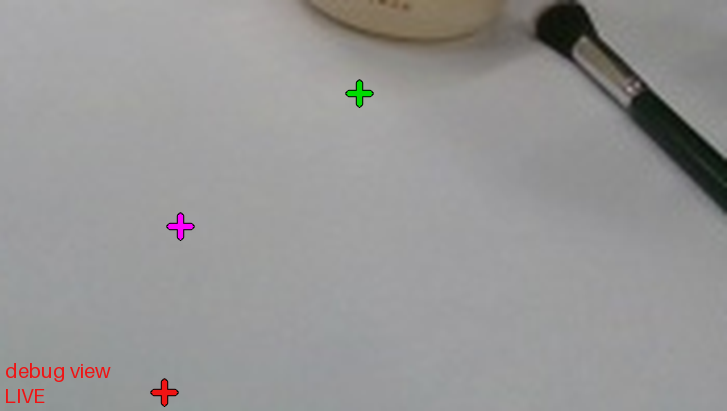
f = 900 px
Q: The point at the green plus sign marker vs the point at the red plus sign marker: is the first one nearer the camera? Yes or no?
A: no
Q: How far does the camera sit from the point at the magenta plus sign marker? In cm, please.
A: Somewhere near 26.9 centimeters.
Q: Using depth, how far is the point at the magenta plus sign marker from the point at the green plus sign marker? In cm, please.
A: It comes to 11.3 centimeters.
